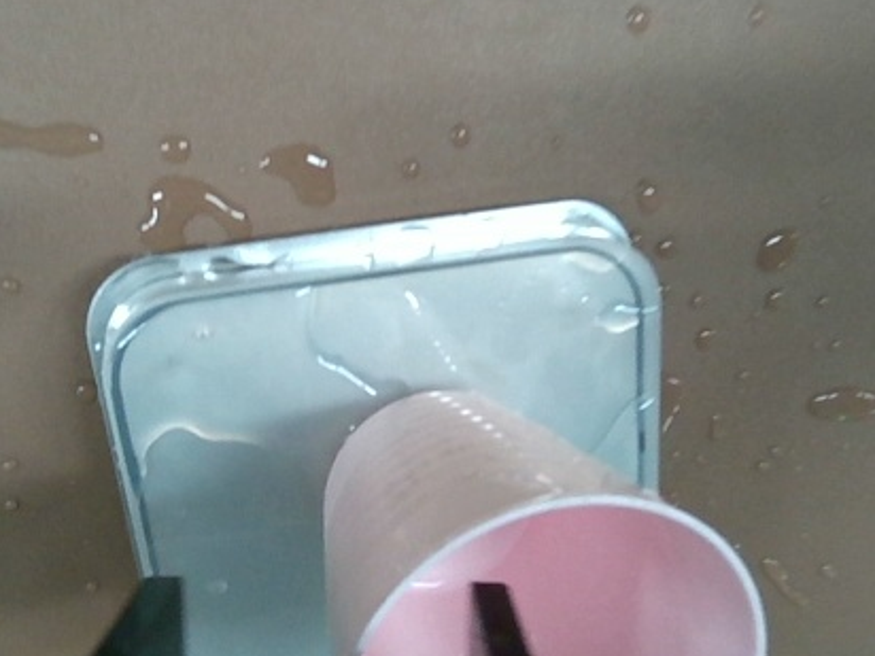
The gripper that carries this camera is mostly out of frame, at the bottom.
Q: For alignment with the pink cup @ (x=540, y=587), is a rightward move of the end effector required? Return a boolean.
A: true
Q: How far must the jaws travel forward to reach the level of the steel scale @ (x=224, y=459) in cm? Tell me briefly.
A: 4.3 centimeters from the fingertips.
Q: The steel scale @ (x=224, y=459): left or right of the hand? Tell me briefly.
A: Left for the steel scale @ (x=224, y=459).
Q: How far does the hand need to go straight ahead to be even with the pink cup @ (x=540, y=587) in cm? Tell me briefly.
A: Around 4.1 centimeters to go.
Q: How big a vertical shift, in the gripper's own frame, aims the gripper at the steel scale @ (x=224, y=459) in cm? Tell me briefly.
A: A correction of 2.9 centimeters up.
